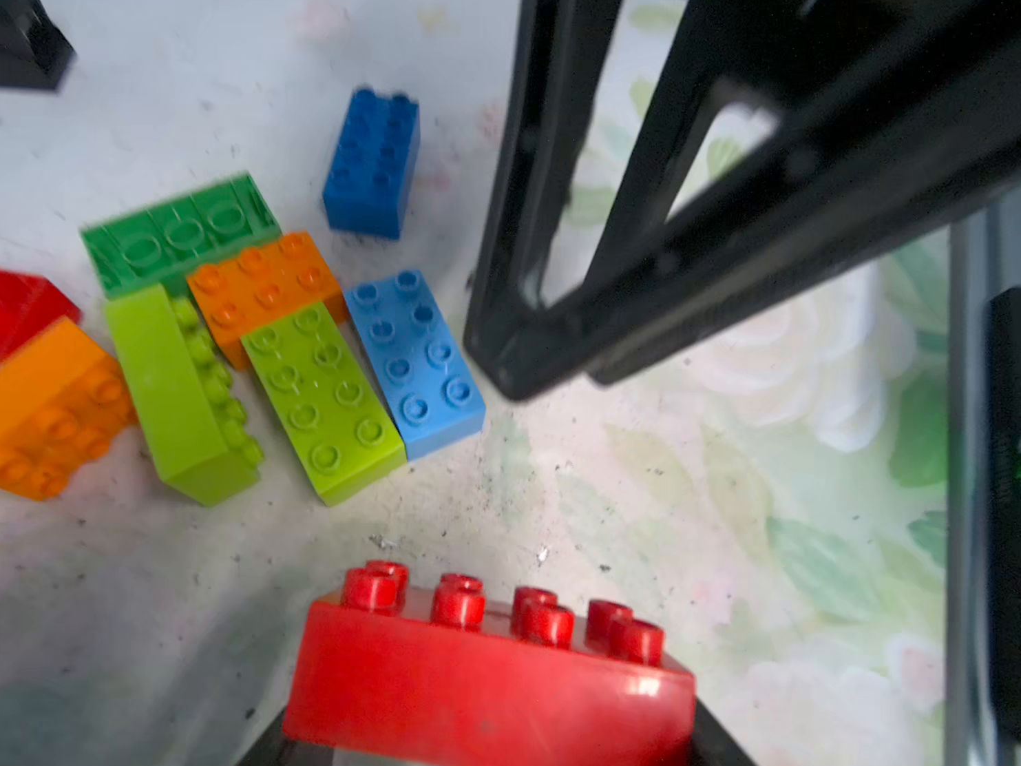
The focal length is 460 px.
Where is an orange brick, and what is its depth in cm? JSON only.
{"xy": [39, 417], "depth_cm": 13.6}
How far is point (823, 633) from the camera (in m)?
0.167
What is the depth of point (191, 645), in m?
0.144
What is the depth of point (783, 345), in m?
0.212
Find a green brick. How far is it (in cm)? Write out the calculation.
Pixel: (337, 423)
Edges: (282, 424), (367, 381)
Size in pixels = √((367 - 282)² + (424 - 381)²) = 95 px
True size ≈ 2.9 cm
Depth = focal length × true size / size in pixels = 460 × 2.9 / 95 = 14.0 cm
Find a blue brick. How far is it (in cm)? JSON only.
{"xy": [365, 197], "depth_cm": 19.1}
